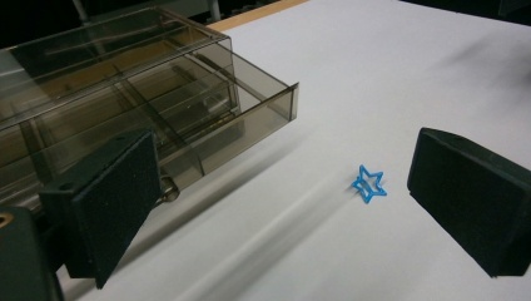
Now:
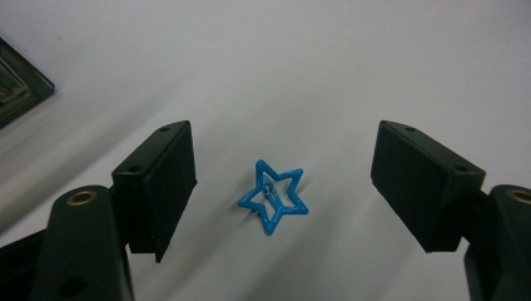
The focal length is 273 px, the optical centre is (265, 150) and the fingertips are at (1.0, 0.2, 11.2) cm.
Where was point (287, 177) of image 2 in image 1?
[374, 176]
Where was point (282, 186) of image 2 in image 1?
[372, 180]
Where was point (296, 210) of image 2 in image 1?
[380, 193]
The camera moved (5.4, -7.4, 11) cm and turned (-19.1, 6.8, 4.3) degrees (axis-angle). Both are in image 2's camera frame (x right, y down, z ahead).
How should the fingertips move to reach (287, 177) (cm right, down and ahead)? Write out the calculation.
Match in image 1: (374, 176)
Lens distortion: small
Corrected for the turn = (374, 176) rotated by (19.1, -6.8, -4.3) degrees = (338, 77)
Parallax in y = 77 − 177 = -100 px
Pixels from centre = 77 − 150 = -73 px
Depth = (focal length × move down − pixels from centre × move ahead) / parallax = (273 × (-7.4) − (-73) × 11) / (-100) = (-2020.2 − (-803)) / (-100) = -1217.2 / (-100) = 12.2 cm
Right of the camera = (x − centre x) × depth / focal length = (287 − 265) × 12.2 / 273 = 1.0 cm
Down from the camera = (y − centre y) × depth / focal length = (177 − 150) × 12.2 / 273 = 1.2 cm
From the fingertips = (right, down, depth) − fingertips = (1.0, 1.2, 12.2) − (1.0, 0.2, 11.2) = (0.0, 1.0, 1.0) cm
If I closed now, would that point be between the fingertips? maybe
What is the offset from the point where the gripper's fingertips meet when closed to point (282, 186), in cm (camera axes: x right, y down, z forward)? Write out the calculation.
Match in image 1: (372, 180)
Lens distortion: small
Corrected for the turn = (372, 180) rotated by (19.1, -6.8, -4.3) degrees = (336, 82)
Parallax in y = 82 − 186 = -104 px
Pixels from centre = 82 − 150 = -68 px
Depth = (focal length × move down − pixels from centre × move ahead) / parallax = (273 × (-7.4) − (-68) × 11) / (-104) = (-2020.2 − (-748)) / (-104) = -1272.2 / (-104) = 12.2 cm
Right of the camera = (x − centre x) × depth / focal length = (282 − 265) × 12.2 / 273 = 0.8 cm
Down from the camera = (y − centre y) × depth / focal length = (186 − 150) × 12.2 / 273 = 1.6 cm
From the fingertips = (right, down, depth) − fingertips = (0.8, 1.6, 12.2) − (1.0, 0.2, 11.2) = (-0.2, 1.4, 1.0) cm
If I closed now, would that point be between the fingertips? maybe
